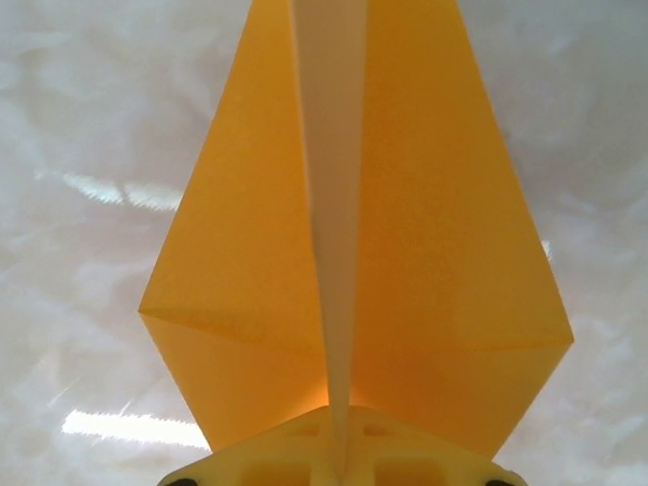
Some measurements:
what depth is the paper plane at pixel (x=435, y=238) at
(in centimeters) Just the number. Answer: 10.0
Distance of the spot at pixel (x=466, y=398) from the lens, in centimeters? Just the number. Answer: 10.2
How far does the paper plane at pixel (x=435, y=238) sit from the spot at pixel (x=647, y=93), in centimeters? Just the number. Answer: 8.8
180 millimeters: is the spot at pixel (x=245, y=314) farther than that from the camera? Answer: no
